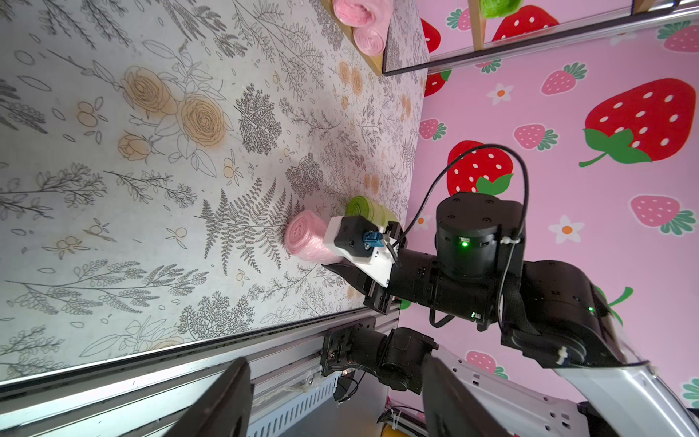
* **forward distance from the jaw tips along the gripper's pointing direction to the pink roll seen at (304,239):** 18.3 cm.
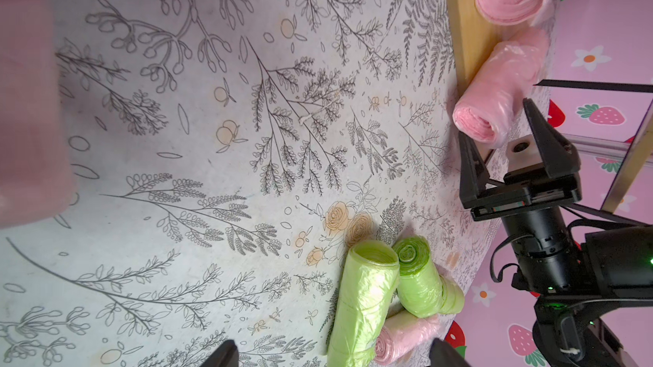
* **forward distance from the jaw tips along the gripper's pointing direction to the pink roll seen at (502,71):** 23.9 cm.
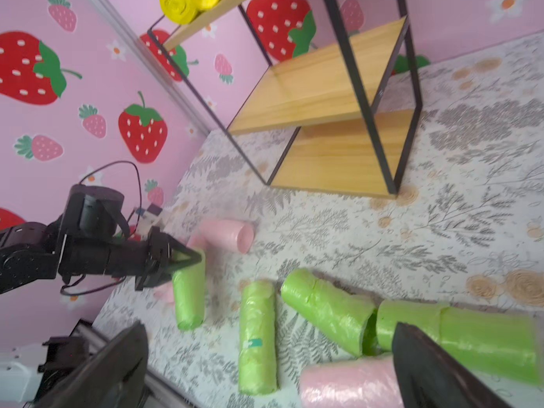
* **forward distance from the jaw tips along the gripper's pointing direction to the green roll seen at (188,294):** 26.3 cm.
